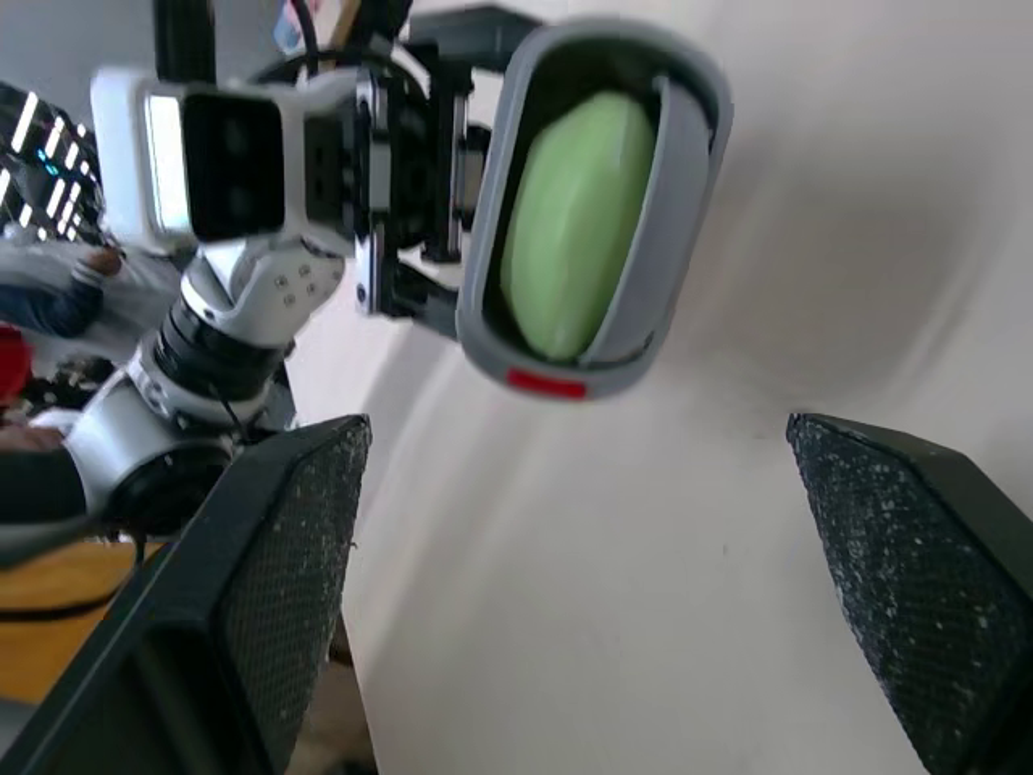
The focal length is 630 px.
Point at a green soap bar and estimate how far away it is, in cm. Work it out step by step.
Position in the image: (586, 173)
Edges: (541, 353), (606, 92)
Span in pixels = sqrt((606 - 541)^2 + (353 - 92)^2) = 269 px
Real span ≈ 4.9 cm
Distance from the camera = focal length * real span / span in pixels = 630 * 4.9 / 269 = 11.5 cm
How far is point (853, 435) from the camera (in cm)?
8.5
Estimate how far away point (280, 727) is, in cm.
6.6
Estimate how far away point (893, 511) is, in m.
0.074
